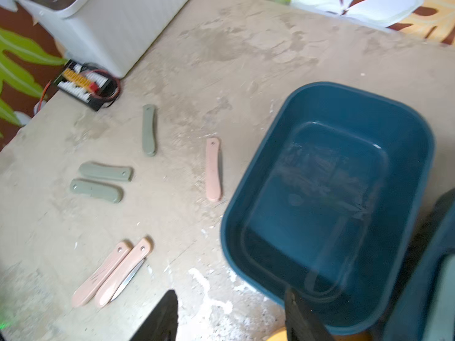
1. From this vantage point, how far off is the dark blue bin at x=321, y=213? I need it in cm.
Estimated at 27.1 centimetres.
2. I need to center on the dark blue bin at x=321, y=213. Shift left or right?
It's right for the dark blue bin at x=321, y=213.
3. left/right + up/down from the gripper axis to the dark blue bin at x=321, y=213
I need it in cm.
To center the dark blue bin at x=321, y=213 on the tool axis, the gripper moves 11.9 centimetres to the right and 6.5 centimetres down.
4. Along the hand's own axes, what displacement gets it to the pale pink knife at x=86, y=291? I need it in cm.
Shift 19.9 centimetres to the left, 16.4 centimetres down and 13.0 centimetres forward.
